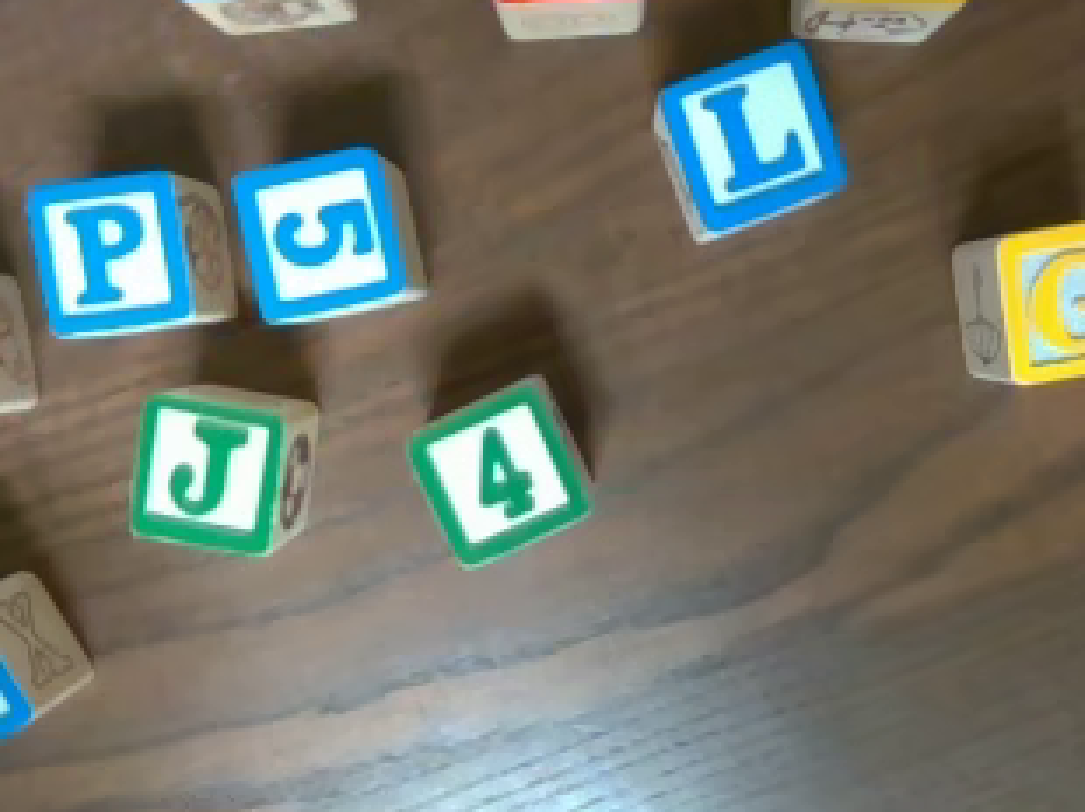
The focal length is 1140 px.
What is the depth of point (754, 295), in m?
0.258
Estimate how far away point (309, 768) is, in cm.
27.6
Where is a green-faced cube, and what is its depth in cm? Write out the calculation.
Pixel: (495, 453)
Endpoints: (431, 507), (570, 442)
Size in the image = sqrt((570 - 431)^2 + (507 - 442)^2) = 153 px
True size ≈ 3.2 cm
Depth = focal length * true size / size in the image = 1140 * 3.2 / 153 = 23.8 cm
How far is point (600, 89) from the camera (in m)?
0.251
